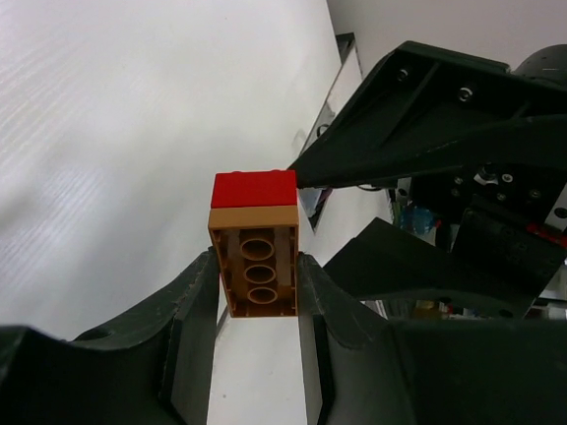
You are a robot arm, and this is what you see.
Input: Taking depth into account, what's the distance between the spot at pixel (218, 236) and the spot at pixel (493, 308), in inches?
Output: It's about 6.5 in.
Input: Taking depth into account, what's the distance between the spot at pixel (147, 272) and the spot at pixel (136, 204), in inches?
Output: It's about 2.5 in.
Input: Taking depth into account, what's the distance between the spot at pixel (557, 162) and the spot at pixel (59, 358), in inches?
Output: It's about 6.4 in.
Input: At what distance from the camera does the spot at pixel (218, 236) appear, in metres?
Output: Depth: 0.139 m.
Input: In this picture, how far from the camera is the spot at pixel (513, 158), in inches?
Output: The depth is 5.7 in.
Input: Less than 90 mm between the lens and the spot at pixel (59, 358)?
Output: yep
